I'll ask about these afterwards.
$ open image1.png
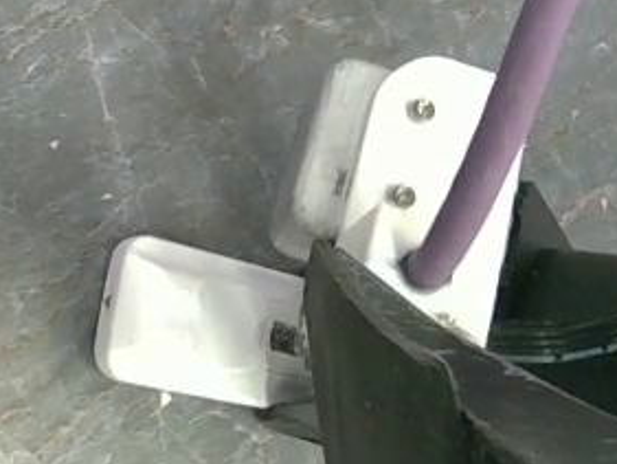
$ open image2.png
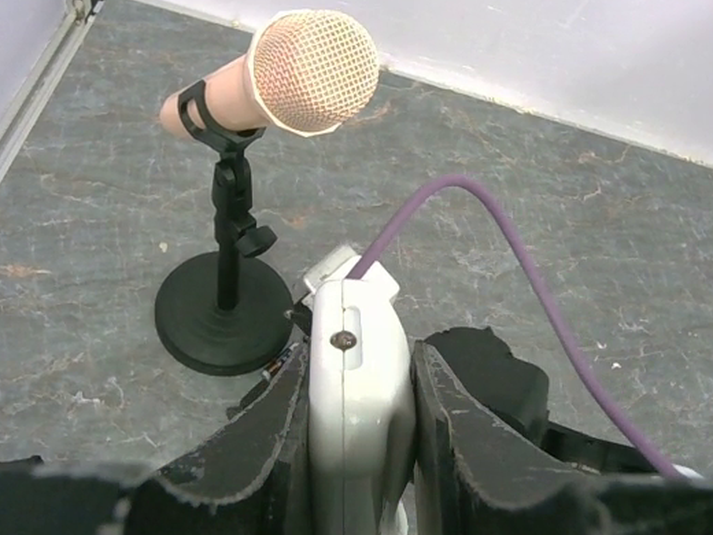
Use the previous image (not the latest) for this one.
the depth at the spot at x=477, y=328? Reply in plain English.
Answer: It's 8.0 inches away.
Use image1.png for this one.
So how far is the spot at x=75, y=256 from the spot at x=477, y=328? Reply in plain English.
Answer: Roughly 6.3 inches.
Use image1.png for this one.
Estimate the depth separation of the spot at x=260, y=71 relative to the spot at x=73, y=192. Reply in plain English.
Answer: The spot at x=260, y=71 is 2.0 inches farther back.
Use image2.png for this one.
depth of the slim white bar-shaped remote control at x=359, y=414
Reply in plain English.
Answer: Roughly 4.1 inches.
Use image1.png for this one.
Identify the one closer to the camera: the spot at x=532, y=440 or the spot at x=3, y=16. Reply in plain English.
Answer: The nearer one is the spot at x=532, y=440.
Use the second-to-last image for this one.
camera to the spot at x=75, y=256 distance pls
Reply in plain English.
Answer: Close to 12.5 inches.
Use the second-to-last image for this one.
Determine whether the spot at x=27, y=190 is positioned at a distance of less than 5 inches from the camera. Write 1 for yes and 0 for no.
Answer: 0
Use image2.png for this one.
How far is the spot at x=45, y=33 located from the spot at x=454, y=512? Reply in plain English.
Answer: They're about 28.3 inches apart.
